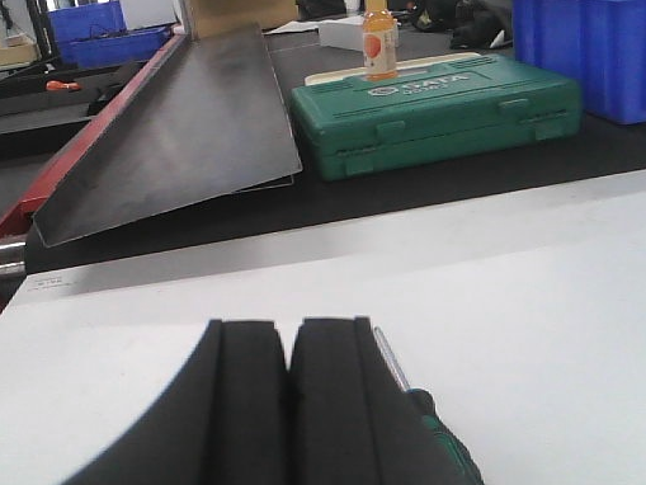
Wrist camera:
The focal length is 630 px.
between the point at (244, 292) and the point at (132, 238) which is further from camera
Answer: the point at (132, 238)
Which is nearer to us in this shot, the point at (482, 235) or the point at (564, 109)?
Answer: the point at (482, 235)
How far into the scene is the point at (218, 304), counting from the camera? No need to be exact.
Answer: about 620 mm
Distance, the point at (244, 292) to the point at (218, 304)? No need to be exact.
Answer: about 30 mm
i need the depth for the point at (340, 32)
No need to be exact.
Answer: about 1782 mm
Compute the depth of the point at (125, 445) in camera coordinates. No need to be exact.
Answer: about 85 mm
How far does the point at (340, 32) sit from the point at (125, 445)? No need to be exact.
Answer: about 1813 mm
